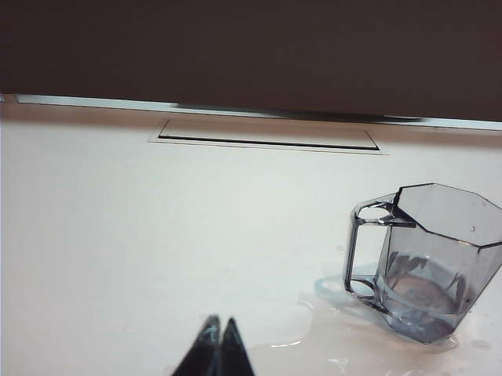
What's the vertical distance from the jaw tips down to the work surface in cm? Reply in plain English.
The tool tip's height over the work surface is 15.3 cm.
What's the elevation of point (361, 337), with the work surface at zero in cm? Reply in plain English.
Measured up from the work surface, point (361, 337) is at 0.0 cm.
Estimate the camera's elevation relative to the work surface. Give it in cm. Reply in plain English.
The camera is 23.4 cm above the work surface.
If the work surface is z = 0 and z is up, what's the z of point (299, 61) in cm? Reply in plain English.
Measured up from the work surface, point (299, 61) is at 11.4 cm.
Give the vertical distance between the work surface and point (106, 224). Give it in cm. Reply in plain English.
Relative to the work surface, the height of point (106, 224) is 0.0 cm.
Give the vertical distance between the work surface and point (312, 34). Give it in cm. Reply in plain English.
Measured up from the work surface, point (312, 34) is at 16.1 cm.
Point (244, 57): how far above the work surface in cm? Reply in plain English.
Relative to the work surface, the height of point (244, 57) is 11.5 cm.
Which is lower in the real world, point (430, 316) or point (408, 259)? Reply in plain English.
Of point (430, 316) and point (408, 259), point (430, 316) is lower.
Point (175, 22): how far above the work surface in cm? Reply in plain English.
Measured up from the work surface, point (175, 22) is at 16.6 cm.
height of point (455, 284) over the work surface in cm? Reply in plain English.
Relative to the work surface, the height of point (455, 284) is 7.0 cm.
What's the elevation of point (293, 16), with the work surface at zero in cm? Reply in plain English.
Relative to the work surface, the height of point (293, 16) is 18.7 cm.
